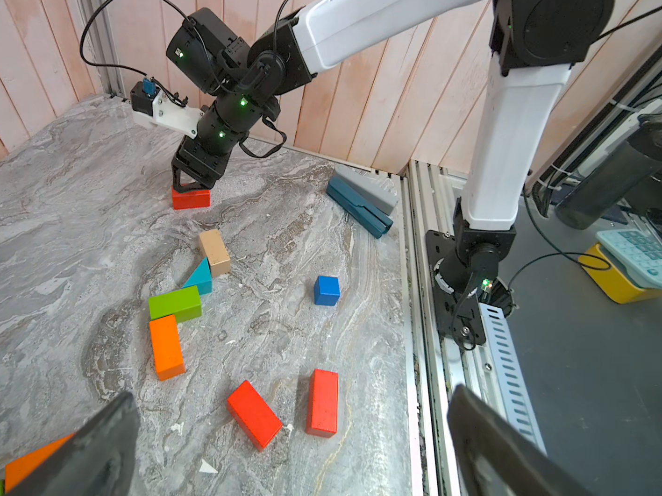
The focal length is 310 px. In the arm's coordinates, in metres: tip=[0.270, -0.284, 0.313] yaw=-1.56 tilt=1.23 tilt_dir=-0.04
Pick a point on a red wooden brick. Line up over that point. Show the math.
Red wooden brick: at (259, 421)
Going straight down, the gripper lands at: (253, 495)
Gap right in the picture ≈ 0.001 m
Gap up in the picture ≈ 0.055 m
Picture right, in the arm's axes = (cos(yaw), sin(yaw)) = (cos(-1.56), sin(-1.56)) = (0.011, -1.000)
Picture up, in the arm's axes = (-sin(yaw), cos(yaw)) = (1.000, 0.011)
Move = gap right × picture right + gap up × picture up = 0.001 × (0.011, -1.000) + 0.055 × (1.000, 0.011) = (0.055, 0.000) m
New position = tip + move = (0.270, -0.284) + (0.055, 0.000) = (0.325, -0.284) m
Length of the move = √(0.055² + 0.000²) = 0.055 m
Lined up already (within 0.02 m)? 0.055 ≥ 0.02, so no
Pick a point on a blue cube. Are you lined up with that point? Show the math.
Blue cube: at (327, 291)
Going straight down, the gripper lands at: (253, 495)
Gap right in the picture ≈ 0.085 m
Gap up in the picture ≈ 0.208 m
Picture right, in the arm's axes = (cos(yaw), sin(yaw)) = (cos(-1.56), sin(-1.56)) = (0.011, -1.000)
Picture up, in the arm's axes = (-sin(yaw), cos(yaw)) = (1.000, 0.011)
Move = gap right × picture right + gap up × picture up = 0.085 × (0.011, -1.000) + 0.208 × (1.000, 0.011) = (0.209, -0.083) m
New position = tip + move = (0.270, -0.284) + (0.209, -0.083) = (0.479, -0.367) m
Length of the move = √(0.209² + (-0.083)²) = 0.225 m
Lined up (within 0.02 m)? 0.225 ≥ 0.02, so no
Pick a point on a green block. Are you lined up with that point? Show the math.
Green block: at (181, 302)
Going straight down, the gripper lands at: (253, 495)
Gap right in the picture ≈ -0.105 m
Gap up in the picture ≈ 0.172 m
Picture right, in the arm's axes = (cos(yaw), sin(yaw)) = (cos(-1.56), sin(-1.56)) = (0.011, -1.000)
Picture up, in the arm's axes = (-sin(yaw), cos(yaw)) = (1.000, 0.011)
Move = gap right × picture right + gap up × picture up = -0.105 × (0.011, -1.000) + 0.172 × (1.000, 0.011) = (0.171, 0.107) m
New position = tip + move = (0.270, -0.284) + (0.171, 0.107) = (0.441, -0.177) m
Length of the move = √(0.171² + 0.107²) = 0.202 m
Lined up (within 0.02 m)? 0.202 ≥ 0.02, so no
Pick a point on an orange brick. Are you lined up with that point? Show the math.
Orange brick: at (165, 334)
Going straight down, the gripper lands at: (253, 495)
Gap right in the picture ≈ -0.115 m
Gap up in the picture ≈ 0.135 m
Picture right, in the arm's axes = (cos(yaw), sin(yaw)) = (cos(-1.56), sin(-1.56)) = (0.011, -1.000)
Picture up, in the arm's axes = (-sin(yaw), cos(yaw)) = (1.000, 0.011)
Move = gap right × picture right + gap up × picture up = -0.115 × (0.011, -1.000) + 0.135 × (1.000, 0.011) = (0.134, 0.116) m
New position = tip + move = (0.270, -0.284) + (0.134, 0.116) = (0.404, -0.168) m
Length of the move = √(0.134² + 0.116²) = 0.177 m
Lined up (within 0.02 m)? 0.177 ≥ 0.02, so no
